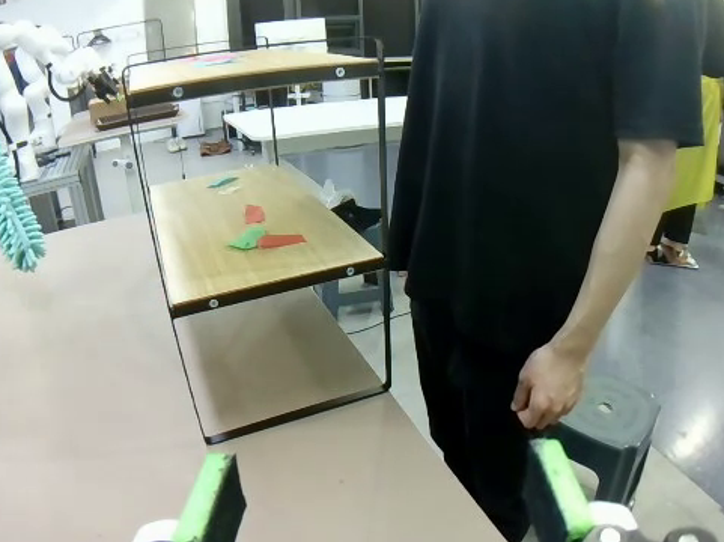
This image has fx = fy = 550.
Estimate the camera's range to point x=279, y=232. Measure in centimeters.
Maybe 57.4 cm.
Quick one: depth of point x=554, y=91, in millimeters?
Roughly 530 mm.
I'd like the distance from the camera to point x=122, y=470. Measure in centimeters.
Approximately 47.7 cm.
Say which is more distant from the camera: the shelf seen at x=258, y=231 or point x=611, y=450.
Probably point x=611, y=450.
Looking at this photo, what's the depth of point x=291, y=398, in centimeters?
The camera is 57.6 cm from point x=291, y=398.
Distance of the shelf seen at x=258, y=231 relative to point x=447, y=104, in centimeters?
That's roughly 28.4 cm.
